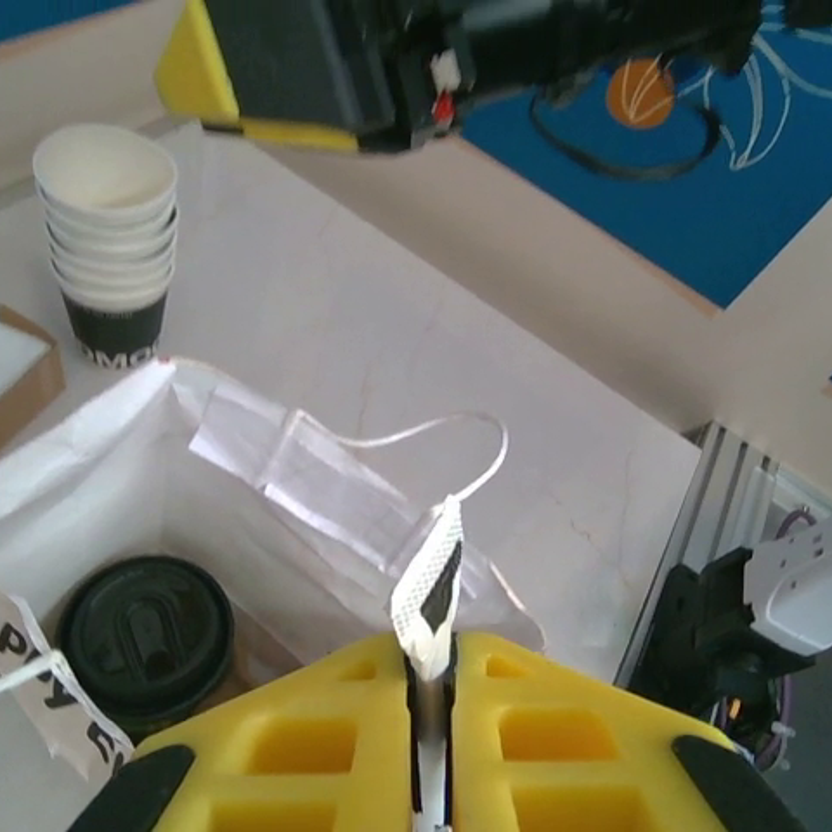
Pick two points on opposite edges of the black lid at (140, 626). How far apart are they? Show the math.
Physical size ≈ 8.7 cm
Edge pixels: (91, 577), (207, 693)
Apparent size = √((207 − 91)² + (693 − 577)²) = 164 px
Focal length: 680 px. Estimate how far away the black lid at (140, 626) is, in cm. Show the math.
Distance = focal length × physical size / apparent size = 680 × 8.7 / 164 = 36.1 cm
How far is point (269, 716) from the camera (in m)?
0.07
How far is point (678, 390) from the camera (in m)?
0.79
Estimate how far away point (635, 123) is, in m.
0.63
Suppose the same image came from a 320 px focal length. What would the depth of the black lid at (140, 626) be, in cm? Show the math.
Distance = focal length × physical size / apparent size = 320 × 8.7 / 164 = 17.0 cm
